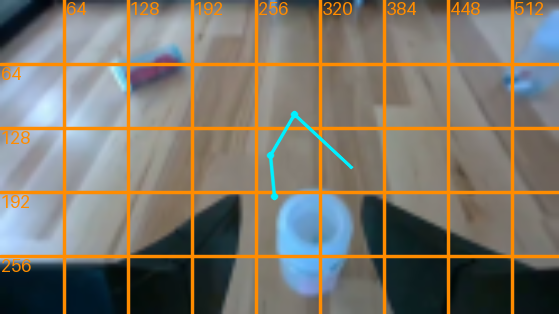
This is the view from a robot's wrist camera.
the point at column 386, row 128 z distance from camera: 0.229 m
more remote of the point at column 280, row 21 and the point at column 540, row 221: The point at column 280, row 21
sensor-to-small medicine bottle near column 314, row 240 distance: 0.115 m
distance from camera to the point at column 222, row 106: 0.252 m
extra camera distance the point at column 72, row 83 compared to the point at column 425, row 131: 0.057 m
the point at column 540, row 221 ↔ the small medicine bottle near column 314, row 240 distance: 0.161 m
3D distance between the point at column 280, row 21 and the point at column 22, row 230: 0.311 m
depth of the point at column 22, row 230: 0.188 m
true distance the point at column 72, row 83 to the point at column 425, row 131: 0.334 m
